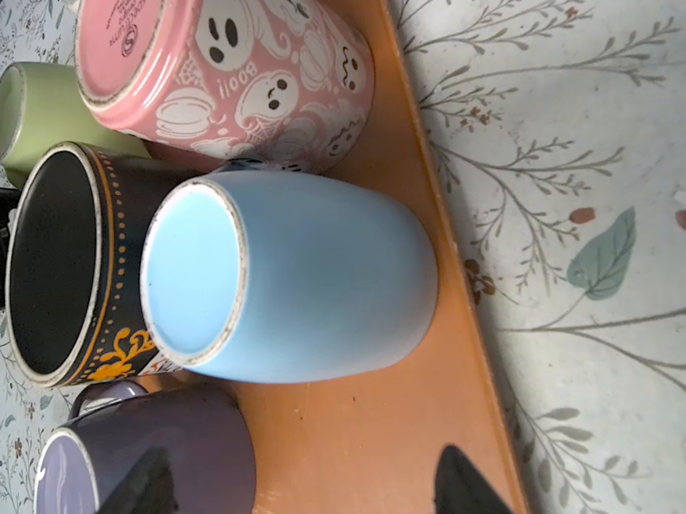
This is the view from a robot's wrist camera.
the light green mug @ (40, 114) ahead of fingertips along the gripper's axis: 8.1 in
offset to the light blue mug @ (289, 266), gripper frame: left 0.1 in, up 0.4 in, forward 2.3 in
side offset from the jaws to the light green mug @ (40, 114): left 6.0 in
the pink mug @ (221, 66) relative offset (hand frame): left 1.1 in, up 2.2 in, forward 4.3 in
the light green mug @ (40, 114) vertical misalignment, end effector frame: up 0.5 in
